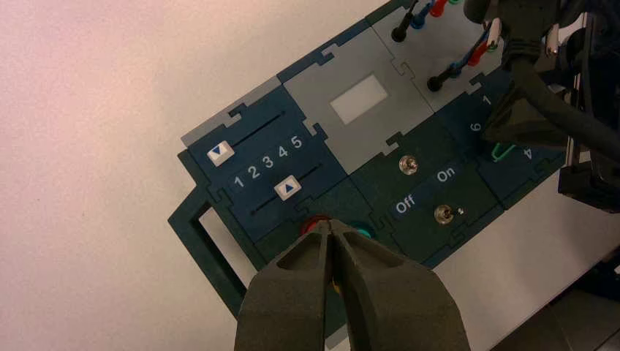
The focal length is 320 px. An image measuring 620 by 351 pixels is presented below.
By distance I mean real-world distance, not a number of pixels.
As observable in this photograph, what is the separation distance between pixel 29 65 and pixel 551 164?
21.38 inches

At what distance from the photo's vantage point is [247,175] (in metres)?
0.268

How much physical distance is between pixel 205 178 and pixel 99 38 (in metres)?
0.231

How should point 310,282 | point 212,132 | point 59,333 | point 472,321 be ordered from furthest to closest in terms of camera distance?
1. point 472,321
2. point 59,333
3. point 212,132
4. point 310,282

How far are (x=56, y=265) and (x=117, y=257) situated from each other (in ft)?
0.200

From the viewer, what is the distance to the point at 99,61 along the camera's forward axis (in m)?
0.348

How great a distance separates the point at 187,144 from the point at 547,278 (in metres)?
0.427

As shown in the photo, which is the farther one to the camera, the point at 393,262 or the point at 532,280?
the point at 532,280

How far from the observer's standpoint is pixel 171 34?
0.356 m

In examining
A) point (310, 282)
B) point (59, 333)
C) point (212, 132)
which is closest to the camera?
point (310, 282)

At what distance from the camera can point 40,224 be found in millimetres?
330

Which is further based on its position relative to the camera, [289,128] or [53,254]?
[53,254]

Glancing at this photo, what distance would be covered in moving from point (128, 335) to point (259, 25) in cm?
36.6

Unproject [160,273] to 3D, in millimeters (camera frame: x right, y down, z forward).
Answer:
(-158, 102, 335)

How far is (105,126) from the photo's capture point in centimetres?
34.4

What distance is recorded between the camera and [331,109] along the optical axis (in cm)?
28.0

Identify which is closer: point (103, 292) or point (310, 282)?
point (310, 282)

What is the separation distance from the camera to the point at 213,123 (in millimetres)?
271

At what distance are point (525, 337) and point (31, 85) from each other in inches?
28.12

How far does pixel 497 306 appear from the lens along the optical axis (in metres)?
0.366

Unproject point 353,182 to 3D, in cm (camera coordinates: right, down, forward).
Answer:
(3.8, 0.4, 27.6)

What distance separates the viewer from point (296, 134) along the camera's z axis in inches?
10.82

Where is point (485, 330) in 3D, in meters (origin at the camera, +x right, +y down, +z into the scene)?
(0.205, 0.177, 0.364)
